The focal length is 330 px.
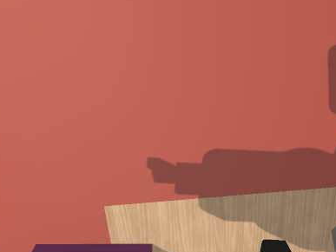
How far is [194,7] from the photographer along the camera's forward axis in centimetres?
22.0

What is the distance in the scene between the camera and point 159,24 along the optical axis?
222 mm

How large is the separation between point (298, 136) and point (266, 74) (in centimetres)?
5.4

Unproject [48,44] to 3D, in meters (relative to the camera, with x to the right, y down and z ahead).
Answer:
(-0.080, -0.054, 0.224)

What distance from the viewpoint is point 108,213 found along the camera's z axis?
0.269 meters

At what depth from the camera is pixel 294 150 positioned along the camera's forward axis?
256 mm

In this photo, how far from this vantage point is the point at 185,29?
0.224m

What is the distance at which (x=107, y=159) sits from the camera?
253 mm

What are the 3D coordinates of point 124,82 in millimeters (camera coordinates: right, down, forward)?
(-31, -30, 234)

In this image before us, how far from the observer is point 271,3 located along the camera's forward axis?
0.724 ft

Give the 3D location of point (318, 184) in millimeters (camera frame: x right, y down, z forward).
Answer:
(118, 46, 266)

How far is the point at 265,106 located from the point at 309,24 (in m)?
0.059

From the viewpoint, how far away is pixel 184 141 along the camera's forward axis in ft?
0.821

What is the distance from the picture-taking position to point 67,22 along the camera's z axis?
0.220m
